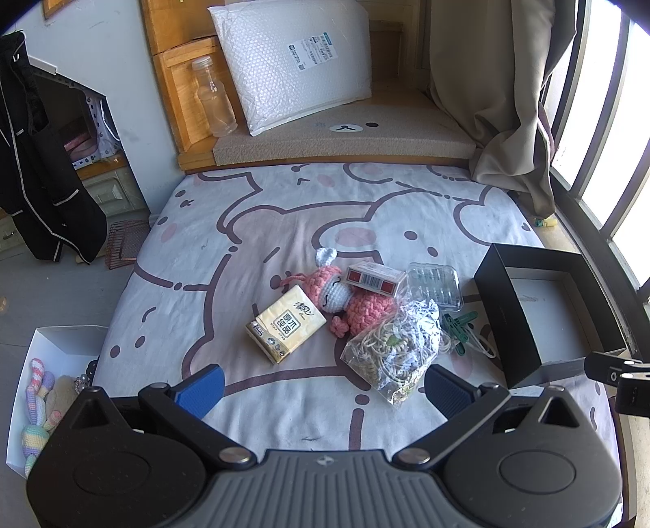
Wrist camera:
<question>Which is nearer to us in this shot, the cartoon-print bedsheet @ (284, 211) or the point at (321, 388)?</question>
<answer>The point at (321, 388).</answer>
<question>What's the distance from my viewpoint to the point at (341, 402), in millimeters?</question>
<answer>303 millimeters.</answer>
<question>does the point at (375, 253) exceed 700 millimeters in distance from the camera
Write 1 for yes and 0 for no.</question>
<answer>0</answer>
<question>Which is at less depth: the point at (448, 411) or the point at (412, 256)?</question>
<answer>The point at (448, 411).</answer>
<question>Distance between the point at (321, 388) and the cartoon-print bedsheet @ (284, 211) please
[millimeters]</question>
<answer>301 millimeters.</answer>
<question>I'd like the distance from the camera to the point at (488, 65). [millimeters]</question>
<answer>429 millimeters.</answer>
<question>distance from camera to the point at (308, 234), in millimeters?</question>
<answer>450 millimeters.</answer>
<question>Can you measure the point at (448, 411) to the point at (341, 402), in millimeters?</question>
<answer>209 millimeters.</answer>
